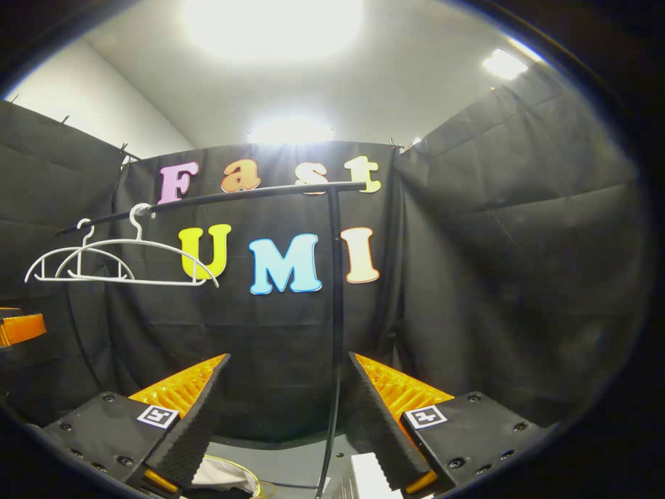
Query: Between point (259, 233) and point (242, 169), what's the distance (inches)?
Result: Somewhere around 18.5 inches.
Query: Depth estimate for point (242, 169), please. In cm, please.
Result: That's 120.5 centimeters.
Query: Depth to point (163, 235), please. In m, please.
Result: The camera is 1.024 meters from point (163, 235).
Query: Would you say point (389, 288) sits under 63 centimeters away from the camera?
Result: No.
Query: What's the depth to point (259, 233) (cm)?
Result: Depth: 111.4 centimeters.
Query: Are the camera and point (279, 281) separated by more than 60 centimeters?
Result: Yes.
